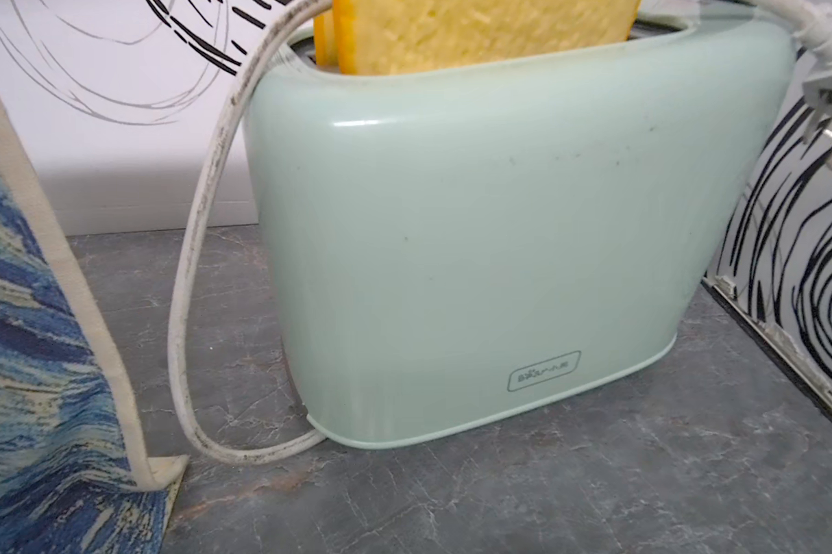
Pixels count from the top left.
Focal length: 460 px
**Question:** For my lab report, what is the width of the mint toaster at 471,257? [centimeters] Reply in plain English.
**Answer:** Something like 20.4 cm.

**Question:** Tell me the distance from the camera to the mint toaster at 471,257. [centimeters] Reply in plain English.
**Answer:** Depth: 17.1 cm.

